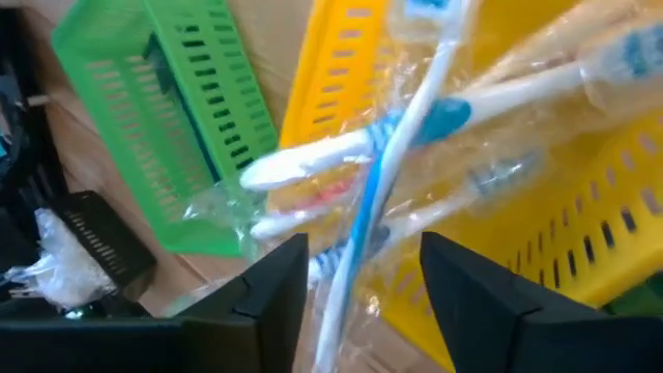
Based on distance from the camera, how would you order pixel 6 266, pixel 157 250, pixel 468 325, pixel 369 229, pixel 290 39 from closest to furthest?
1. pixel 468 325
2. pixel 369 229
3. pixel 290 39
4. pixel 6 266
5. pixel 157 250

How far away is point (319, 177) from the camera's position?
11.9 centimetres

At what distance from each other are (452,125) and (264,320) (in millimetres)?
71

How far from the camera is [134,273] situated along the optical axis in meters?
0.40

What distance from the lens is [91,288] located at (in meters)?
0.40

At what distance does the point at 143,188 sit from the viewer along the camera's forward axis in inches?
9.17

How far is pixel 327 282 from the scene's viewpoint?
0.13 m

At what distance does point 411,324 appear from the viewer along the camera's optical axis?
5.57 inches

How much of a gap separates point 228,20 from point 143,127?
0.343 ft

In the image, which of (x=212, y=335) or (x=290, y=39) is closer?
(x=212, y=335)

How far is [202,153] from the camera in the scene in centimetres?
24.4

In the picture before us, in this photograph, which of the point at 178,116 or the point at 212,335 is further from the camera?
the point at 178,116

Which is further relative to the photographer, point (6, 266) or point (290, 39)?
point (6, 266)

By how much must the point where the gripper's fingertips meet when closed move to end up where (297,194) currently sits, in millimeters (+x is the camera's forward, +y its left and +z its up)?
(12, 25, 16)

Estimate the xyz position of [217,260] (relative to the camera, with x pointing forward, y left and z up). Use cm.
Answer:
(32.3, 11.6, -7.1)

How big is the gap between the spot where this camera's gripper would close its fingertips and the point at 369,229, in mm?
5

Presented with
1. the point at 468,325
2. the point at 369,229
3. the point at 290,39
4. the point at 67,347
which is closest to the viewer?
the point at 67,347

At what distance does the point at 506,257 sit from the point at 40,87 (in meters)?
0.51

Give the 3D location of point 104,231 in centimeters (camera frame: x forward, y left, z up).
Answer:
(40.6, 28.5, -5.5)

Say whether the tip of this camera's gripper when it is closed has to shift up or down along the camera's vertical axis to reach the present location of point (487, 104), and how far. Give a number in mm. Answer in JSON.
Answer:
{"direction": "up", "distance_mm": 41}

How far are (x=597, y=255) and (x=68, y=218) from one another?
493mm

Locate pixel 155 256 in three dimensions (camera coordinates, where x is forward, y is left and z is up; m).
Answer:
(0.410, 0.224, -0.086)

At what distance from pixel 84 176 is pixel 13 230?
0.25 metres

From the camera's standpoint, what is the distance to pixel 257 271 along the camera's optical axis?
0.248ft

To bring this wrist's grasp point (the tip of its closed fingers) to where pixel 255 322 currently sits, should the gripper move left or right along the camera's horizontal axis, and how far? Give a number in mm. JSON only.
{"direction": "left", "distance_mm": 24}

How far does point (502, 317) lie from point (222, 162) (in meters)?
0.14

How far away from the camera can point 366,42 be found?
11.4 cm
